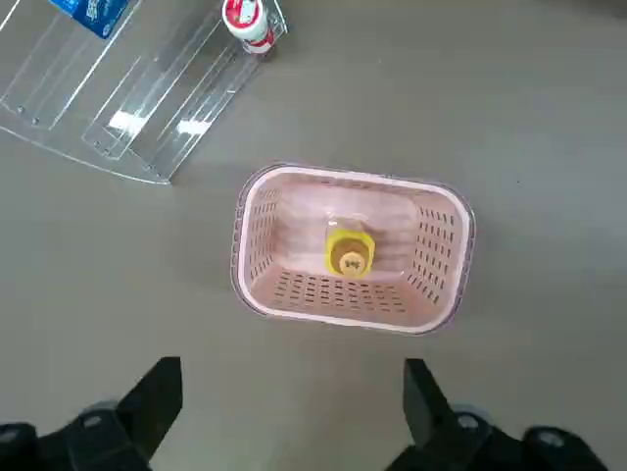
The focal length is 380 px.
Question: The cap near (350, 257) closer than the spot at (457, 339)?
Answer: yes

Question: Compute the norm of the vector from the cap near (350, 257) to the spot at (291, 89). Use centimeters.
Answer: It's about 33.1 cm.

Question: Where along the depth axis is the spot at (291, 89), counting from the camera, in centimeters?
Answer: 61.4 cm, roughly.

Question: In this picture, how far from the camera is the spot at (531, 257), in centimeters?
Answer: Roughly 65.3 cm.

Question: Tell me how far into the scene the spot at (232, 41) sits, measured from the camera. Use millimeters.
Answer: Estimated at 597 mm.

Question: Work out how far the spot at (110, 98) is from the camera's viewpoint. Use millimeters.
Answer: Approximately 614 mm.

